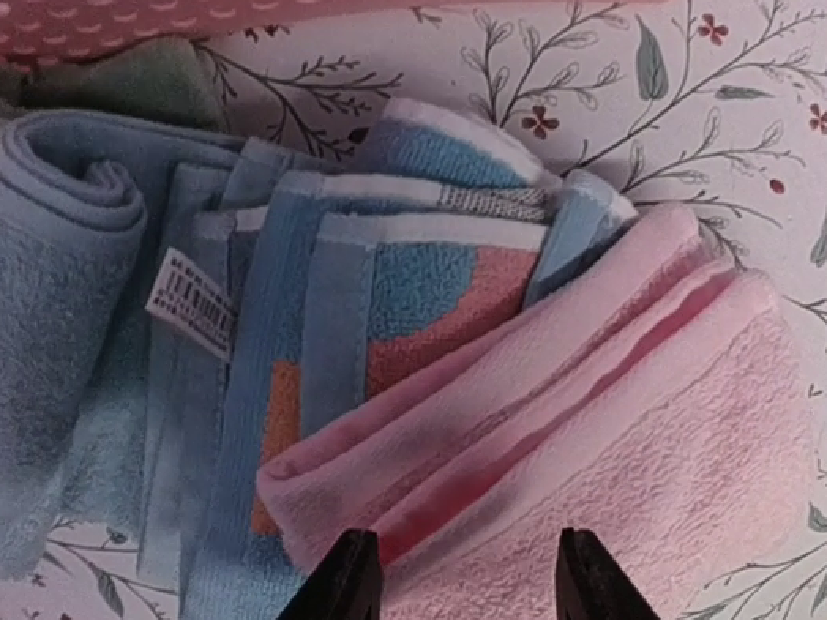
Can you confirm whether the gripper is to the right of the blue towel at <595, 213>?
(1) Yes (2) No
Answer: 2
The white barcode label: which way does the blue towel at <595, 213> have to move to get there, right or left?
(1) left (2) right
Answer: 1
